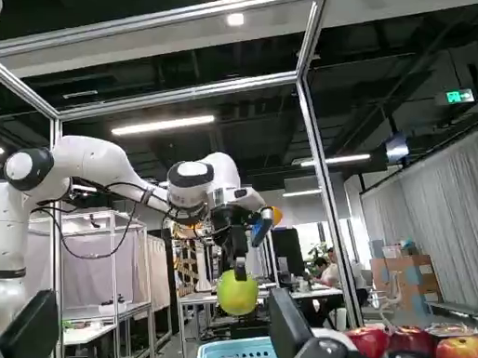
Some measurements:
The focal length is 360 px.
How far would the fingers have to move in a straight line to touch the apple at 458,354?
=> Around 44.0 centimetres.
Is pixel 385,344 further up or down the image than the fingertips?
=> Down.
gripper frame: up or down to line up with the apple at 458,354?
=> Down.
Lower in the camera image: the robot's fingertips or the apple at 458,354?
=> The apple at 458,354.
